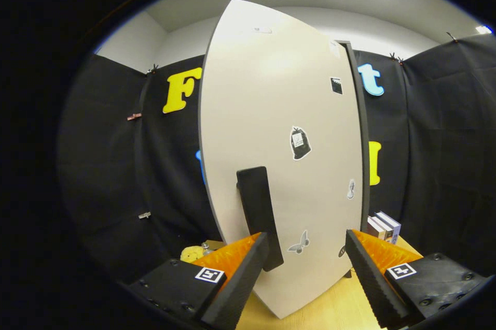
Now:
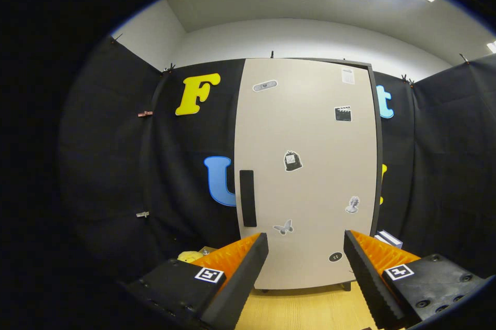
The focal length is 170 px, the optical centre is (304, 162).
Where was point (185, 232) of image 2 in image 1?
[187, 228]
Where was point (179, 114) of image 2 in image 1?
[167, 111]
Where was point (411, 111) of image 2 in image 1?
[402, 87]
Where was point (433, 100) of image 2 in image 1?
[424, 76]
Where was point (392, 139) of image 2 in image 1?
[384, 116]
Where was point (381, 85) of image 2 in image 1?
[369, 63]
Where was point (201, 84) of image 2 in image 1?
[184, 80]
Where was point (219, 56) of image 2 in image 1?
[201, 51]
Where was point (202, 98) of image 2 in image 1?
[187, 93]
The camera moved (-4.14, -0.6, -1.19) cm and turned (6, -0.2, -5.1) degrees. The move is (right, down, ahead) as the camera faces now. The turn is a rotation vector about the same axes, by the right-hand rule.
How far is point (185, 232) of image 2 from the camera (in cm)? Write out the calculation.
Match in image 1: (187, 228)
Lens distortion: too large to triangulate
Depth by eye ≈ 73.1 cm
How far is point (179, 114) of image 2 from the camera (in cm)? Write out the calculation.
Match in image 1: (167, 111)
Lens distortion: too large to triangulate
Depth by eye ≈ 79.3 cm
